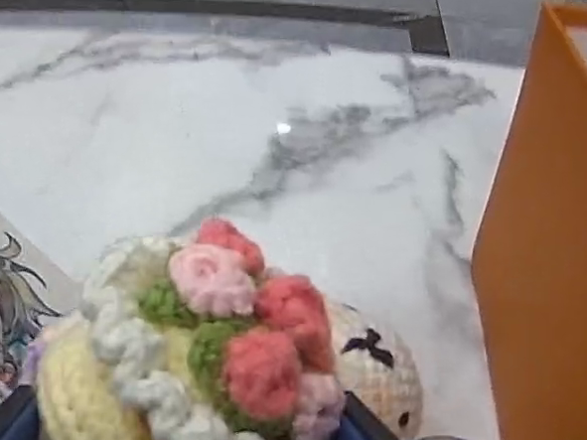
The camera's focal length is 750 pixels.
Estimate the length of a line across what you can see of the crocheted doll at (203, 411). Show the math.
True size: about 5.2 cm
Endpoints: (37, 398), (339, 422)
Size in the image = sqrt((339 - 37)^2 + (422 - 398)^2) = 303 px
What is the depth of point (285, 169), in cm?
33.4
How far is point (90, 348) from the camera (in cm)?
12.5
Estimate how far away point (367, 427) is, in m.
0.115
